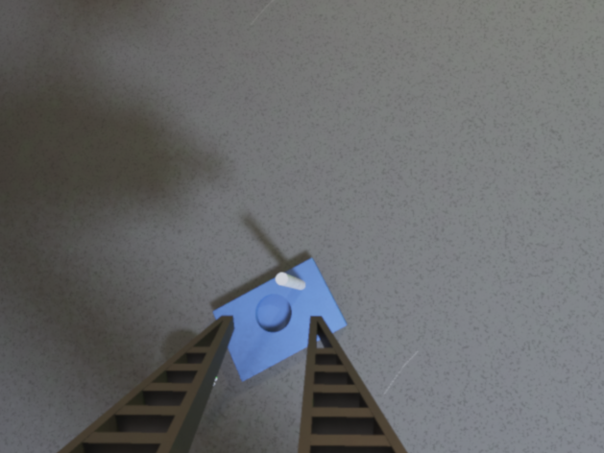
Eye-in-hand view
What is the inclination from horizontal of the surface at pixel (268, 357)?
Around 0 deg.
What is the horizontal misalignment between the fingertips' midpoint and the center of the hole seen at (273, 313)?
Around 3.2cm.
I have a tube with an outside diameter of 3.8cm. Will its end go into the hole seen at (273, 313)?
Nope.
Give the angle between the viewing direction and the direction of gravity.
Around 16 deg.
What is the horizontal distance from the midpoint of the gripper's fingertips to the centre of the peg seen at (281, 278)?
Around 2.4cm.
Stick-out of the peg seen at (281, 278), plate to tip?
Around 5.7cm.
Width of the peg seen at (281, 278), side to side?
Around 0.7cm.
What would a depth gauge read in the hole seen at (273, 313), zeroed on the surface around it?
Around 0.6cm.
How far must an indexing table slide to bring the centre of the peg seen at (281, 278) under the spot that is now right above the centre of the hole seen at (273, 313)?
Around 2.7cm.
